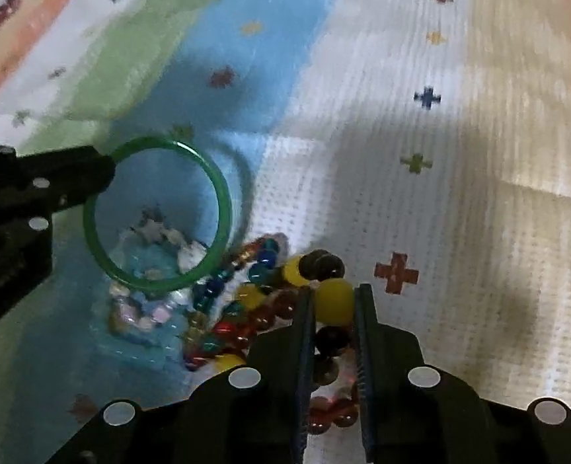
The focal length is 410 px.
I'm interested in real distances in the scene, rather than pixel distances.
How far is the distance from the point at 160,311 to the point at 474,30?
273 mm

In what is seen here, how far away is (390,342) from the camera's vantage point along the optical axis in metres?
0.088

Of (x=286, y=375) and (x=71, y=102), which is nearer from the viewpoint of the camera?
(x=286, y=375)

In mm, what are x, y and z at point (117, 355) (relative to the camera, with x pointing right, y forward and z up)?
(-92, 202, -68)

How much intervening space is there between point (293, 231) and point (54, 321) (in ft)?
0.518

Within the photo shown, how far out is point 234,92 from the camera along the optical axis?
258 mm

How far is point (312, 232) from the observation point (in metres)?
0.202

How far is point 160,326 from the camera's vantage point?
20.3 cm

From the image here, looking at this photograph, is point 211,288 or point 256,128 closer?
point 211,288

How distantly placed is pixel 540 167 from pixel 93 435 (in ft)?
0.738

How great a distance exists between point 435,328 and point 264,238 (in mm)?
94

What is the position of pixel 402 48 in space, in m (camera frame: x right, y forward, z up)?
(0.075, 0.243, 0.122)

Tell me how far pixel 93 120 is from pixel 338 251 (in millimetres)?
215

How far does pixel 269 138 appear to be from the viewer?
0.233 m

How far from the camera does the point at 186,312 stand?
20.2 centimetres

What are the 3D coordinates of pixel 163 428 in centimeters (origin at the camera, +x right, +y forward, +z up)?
(-2.4, 6.8, -3.7)

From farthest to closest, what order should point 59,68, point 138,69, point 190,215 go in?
point 59,68 → point 138,69 → point 190,215

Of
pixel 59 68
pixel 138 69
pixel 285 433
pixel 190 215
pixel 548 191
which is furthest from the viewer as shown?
pixel 59 68

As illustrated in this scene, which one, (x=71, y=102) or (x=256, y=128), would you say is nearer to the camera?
(x=256, y=128)

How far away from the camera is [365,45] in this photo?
0.251 m

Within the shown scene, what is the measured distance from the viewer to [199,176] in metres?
0.234

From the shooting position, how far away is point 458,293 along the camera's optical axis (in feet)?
0.568

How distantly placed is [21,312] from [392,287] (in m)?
0.230
